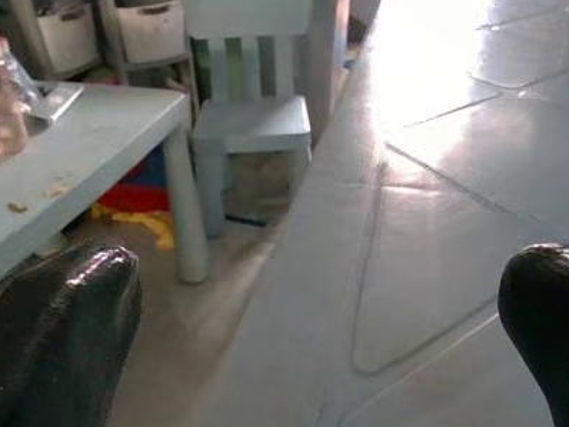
Pixel column 40, row 314 lies at roughly 6.9 centimeters from the camera.
The straight-line distance between pixel column 32, row 219 and pixel column 482, row 60 is 63.1 centimeters.
From the camera's viewpoint, the closer of pixel column 482, row 60 and pixel column 493, row 12 is pixel column 482, row 60.
Between pixel column 85, row 130 and pixel column 32, row 219, the more distant from the lens is pixel column 85, row 130.
The estimated distance from pixel column 85, row 130 to pixel column 493, row 12 is 73.7 centimeters.
Pixel column 65, row 123 sits 106.7 centimeters from the camera.
The depth of pixel column 521, row 26 is 48.9 centimeters.
